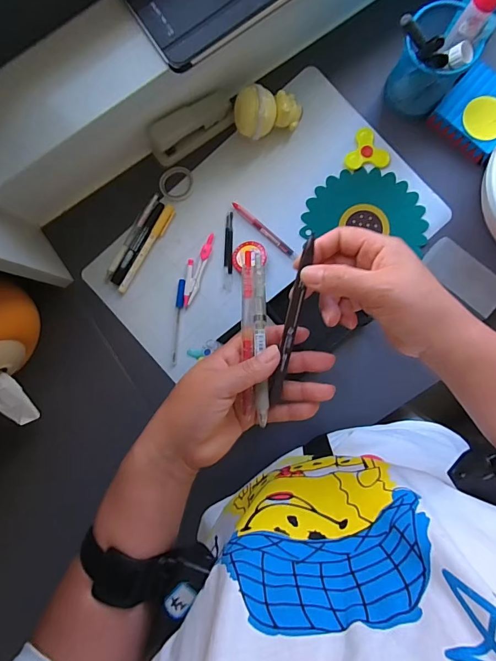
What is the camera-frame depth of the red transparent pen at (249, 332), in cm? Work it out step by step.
Opposite edges: (245, 253), (249, 412)
Actual size across the line of sight: about 13.6 cm
Size in the image = sqrt((249 - 245)^2 + (412 - 253)^2) = 159 px
Focal length: about 390 px
Distance from the camera = focal length * actual size / size in the image = 390 * 13.6 / 159 = 33.4 cm
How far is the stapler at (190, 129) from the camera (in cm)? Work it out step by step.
Opposite edges: (152, 151), (230, 99)
Actual size across the line of sight: about 12.9 cm
Size in the image = sqrt((230 - 152)^2 + (151 - 99)^2) = 94 px
Distance from the camera = focal length * actual size / size in the image = 390 * 12.9 / 94 = 53.5 cm
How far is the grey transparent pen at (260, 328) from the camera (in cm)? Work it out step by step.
Opposite edges: (256, 251), (262, 427)
Actual size across the line of sight: about 15.1 cm
Size in the image = sqrt((262 - 256)^2 + (427 - 251)^2) = 176 px
Distance from the camera = focal length * actual size / size in the image = 390 * 15.1 / 176 = 33.5 cm
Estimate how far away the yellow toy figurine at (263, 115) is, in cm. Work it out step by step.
Opposite edges: (233, 112), (302, 112)
Actual size across the line of sight: about 9.2 cm
Size in the image = 302 - 233 = 69 px
Distance from the camera = focal length * actual size / size in the image = 390 * 9.2 / 69 = 52.0 cm
